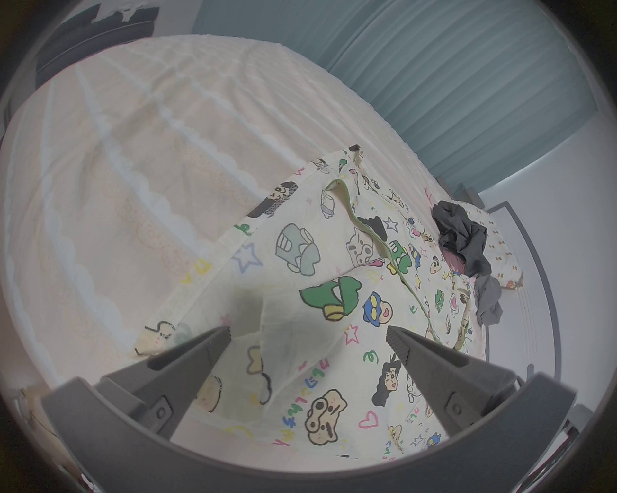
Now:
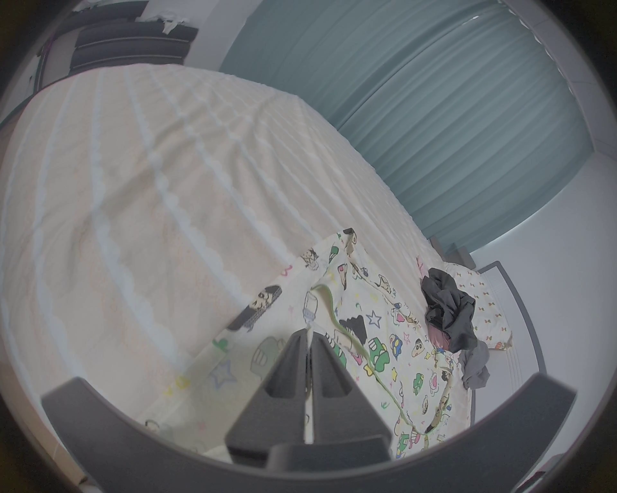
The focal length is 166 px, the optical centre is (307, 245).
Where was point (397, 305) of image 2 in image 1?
[411, 220]
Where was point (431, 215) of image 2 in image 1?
[435, 154]
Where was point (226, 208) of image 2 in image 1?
[232, 124]
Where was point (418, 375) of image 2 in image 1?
[439, 291]
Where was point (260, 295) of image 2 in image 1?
[277, 189]
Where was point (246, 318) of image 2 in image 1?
[266, 207]
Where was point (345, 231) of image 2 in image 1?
[351, 148]
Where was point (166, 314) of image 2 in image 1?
[183, 206]
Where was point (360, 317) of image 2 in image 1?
[377, 218]
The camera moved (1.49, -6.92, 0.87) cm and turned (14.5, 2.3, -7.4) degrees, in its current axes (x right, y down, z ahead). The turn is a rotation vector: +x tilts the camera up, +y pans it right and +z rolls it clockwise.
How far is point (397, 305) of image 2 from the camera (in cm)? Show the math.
In image 1: (411, 220)
Lens distortion: too large to triangulate
Depth by eye ≈ 30.7 cm
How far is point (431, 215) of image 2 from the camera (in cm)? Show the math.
In image 1: (435, 154)
Lens distortion: too large to triangulate
Depth by eye ≈ 125.8 cm
